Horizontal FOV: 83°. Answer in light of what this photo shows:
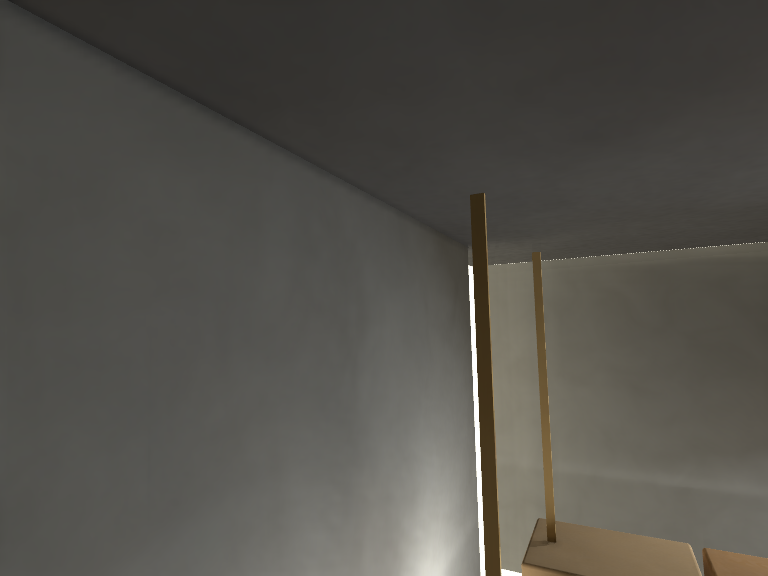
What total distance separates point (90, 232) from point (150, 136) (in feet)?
0.816

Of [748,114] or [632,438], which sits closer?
[748,114]

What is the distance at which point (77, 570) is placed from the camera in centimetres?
73.2

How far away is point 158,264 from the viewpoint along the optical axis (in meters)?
0.899

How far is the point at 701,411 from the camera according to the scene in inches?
127.84

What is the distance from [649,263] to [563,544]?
2671mm

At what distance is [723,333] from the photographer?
3.219 m

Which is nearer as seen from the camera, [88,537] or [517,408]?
[88,537]

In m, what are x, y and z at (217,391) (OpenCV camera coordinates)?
(-0.390, 0.242, 1.014)

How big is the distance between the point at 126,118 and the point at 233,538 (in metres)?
0.959

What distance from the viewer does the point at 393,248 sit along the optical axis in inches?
75.42

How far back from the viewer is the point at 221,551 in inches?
39.23

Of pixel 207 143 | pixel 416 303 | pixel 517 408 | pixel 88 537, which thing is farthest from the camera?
pixel 517 408

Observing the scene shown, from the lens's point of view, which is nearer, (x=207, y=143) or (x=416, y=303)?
(x=207, y=143)

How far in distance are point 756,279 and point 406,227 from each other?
2.836m

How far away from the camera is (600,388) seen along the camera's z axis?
356.4 centimetres

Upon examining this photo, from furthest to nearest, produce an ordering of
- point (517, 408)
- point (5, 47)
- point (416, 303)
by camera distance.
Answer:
1. point (517, 408)
2. point (416, 303)
3. point (5, 47)

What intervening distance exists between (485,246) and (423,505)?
159.8 centimetres

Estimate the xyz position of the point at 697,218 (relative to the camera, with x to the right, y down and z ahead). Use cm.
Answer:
(165.3, -36.6, 228.3)

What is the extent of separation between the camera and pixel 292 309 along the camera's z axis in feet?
4.179

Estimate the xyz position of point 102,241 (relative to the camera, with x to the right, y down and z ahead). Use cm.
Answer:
(-52.1, -8.6, 80.1)

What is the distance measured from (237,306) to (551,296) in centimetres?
326.4

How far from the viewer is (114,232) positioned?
0.822 m
